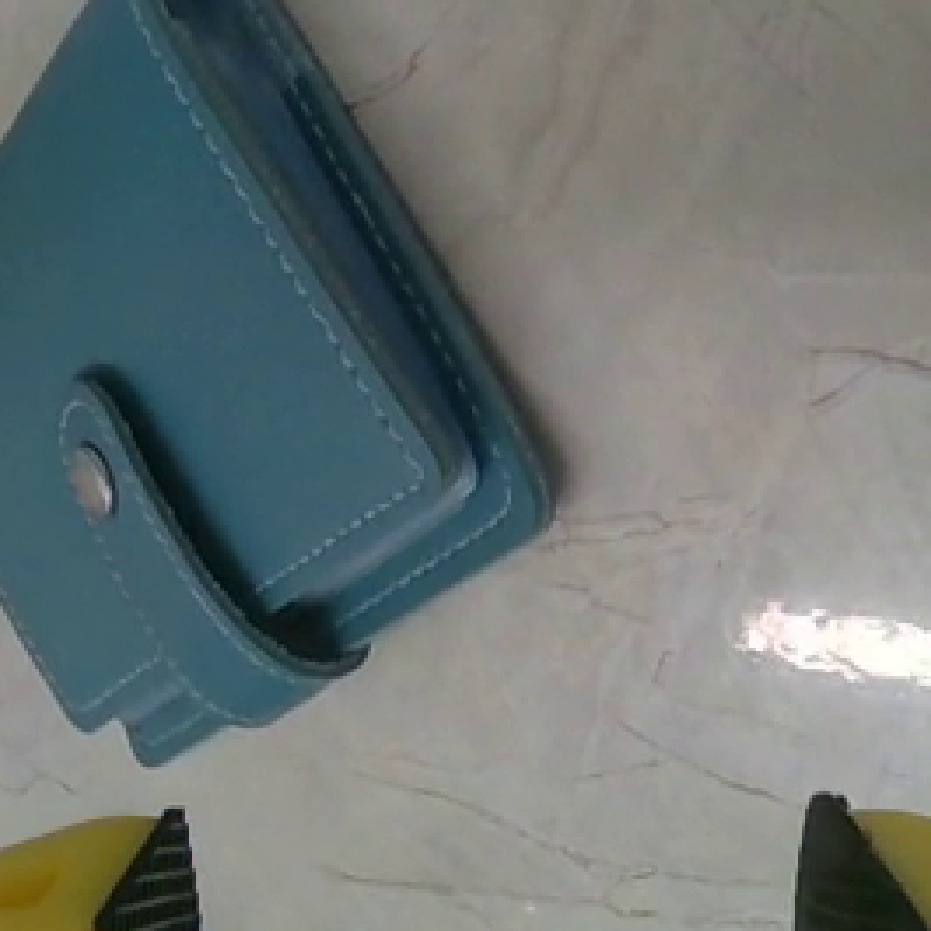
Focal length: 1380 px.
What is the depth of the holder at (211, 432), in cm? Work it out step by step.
Real size ≈ 8.1 cm
Edges: (23, 105), (360, 666)
Size in pixels = sqrt((360 - 23)^2 + (666 - 105)^2) = 654 px
Depth = focal length * real size / size in pixels = 1380 * 8.1 / 654 = 17.1 cm
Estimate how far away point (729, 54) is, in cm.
12.3
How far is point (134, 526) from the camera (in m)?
0.169
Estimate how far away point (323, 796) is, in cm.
19.7
